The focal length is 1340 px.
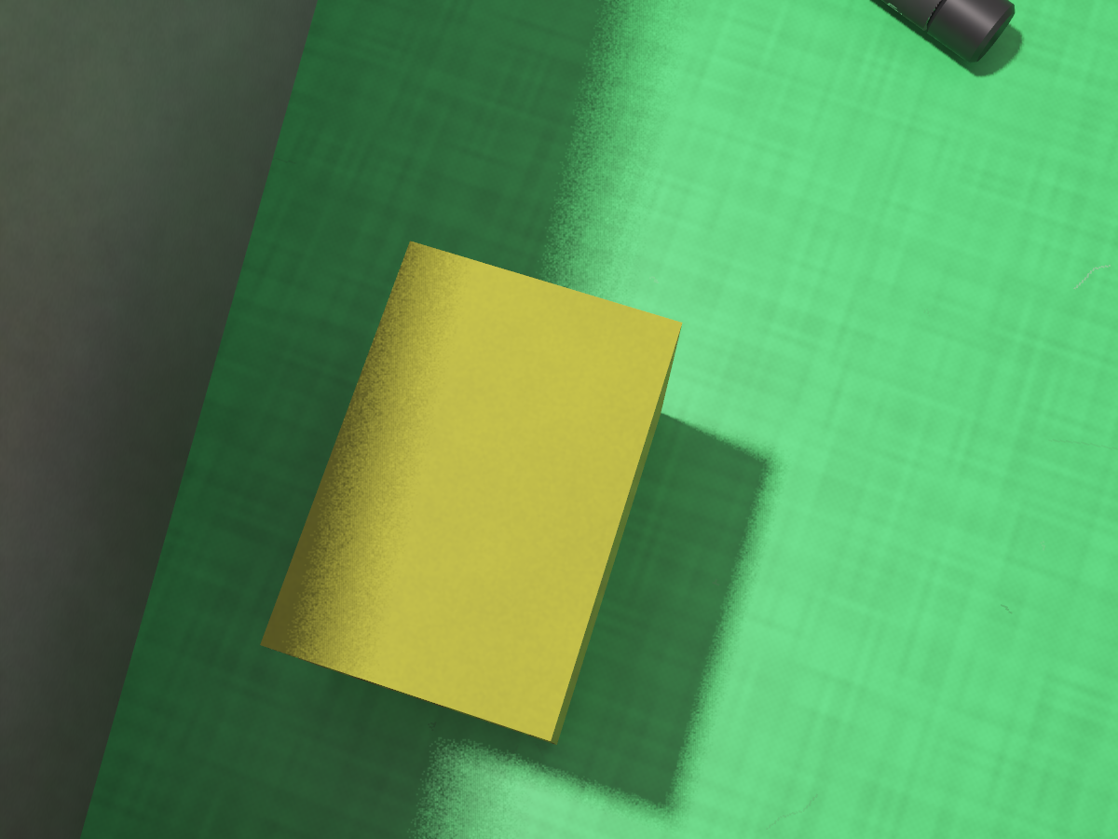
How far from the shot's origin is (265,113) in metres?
0.250

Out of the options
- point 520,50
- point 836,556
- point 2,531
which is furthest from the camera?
point 520,50

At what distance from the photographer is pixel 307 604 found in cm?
18.6

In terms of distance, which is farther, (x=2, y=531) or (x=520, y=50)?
(x=520, y=50)

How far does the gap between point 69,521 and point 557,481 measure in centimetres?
7.3

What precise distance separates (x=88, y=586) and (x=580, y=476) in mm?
82

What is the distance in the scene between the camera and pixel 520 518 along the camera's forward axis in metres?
0.189

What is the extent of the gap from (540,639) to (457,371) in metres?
0.040

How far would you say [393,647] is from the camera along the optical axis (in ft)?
0.606

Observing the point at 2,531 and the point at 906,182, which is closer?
the point at 2,531

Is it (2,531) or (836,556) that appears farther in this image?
(836,556)

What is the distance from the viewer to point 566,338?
0.195 metres

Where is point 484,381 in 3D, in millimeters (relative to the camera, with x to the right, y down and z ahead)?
(-11, -5, 194)

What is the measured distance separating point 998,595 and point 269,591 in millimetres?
129

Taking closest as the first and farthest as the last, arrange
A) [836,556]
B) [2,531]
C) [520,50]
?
[2,531], [836,556], [520,50]

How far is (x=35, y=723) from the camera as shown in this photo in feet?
0.662

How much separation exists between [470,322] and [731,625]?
0.078 metres

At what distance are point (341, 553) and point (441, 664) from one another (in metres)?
0.021

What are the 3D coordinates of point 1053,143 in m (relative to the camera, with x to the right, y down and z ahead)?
(0.095, -0.053, 0.259)

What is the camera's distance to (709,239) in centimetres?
25.5

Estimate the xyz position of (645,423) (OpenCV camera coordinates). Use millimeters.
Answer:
(12, 1, 192)

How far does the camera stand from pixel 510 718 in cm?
18.2

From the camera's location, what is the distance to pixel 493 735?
0.233 metres
